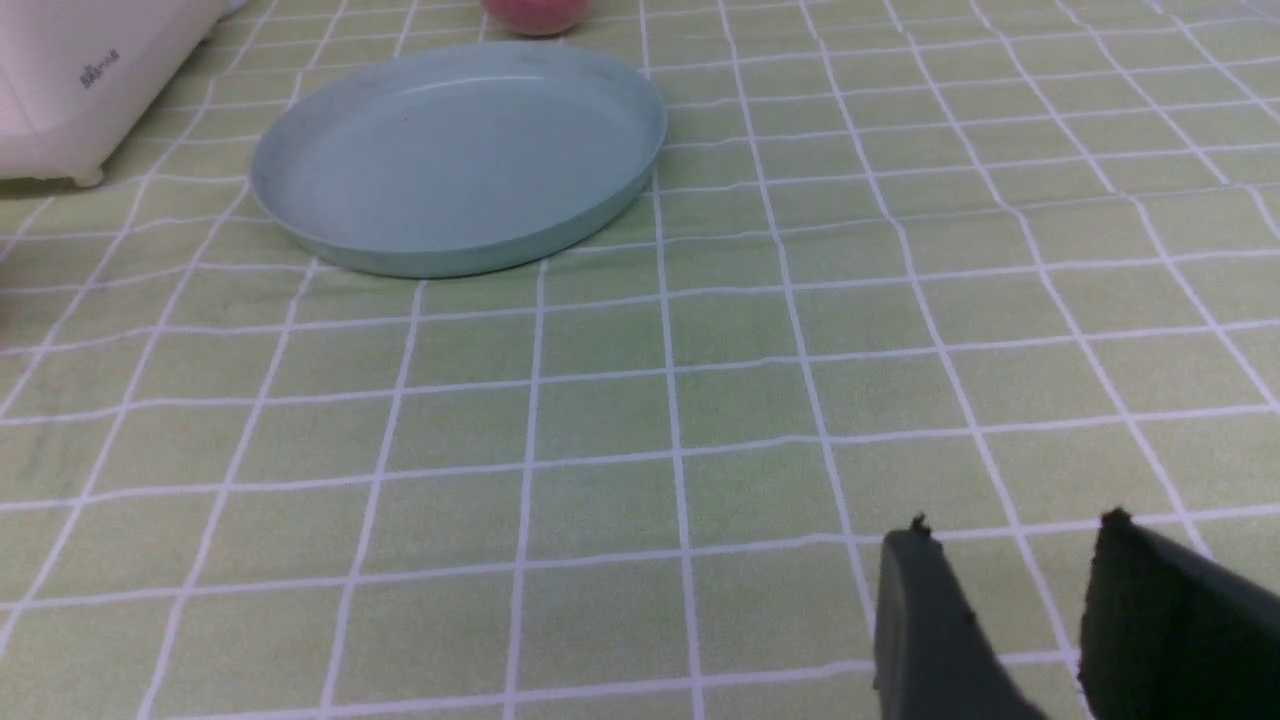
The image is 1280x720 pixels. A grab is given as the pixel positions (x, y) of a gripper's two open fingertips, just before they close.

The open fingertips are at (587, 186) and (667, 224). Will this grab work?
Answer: Yes

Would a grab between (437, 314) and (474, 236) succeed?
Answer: Yes

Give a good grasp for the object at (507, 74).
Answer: [[264, 289], [357, 224]]

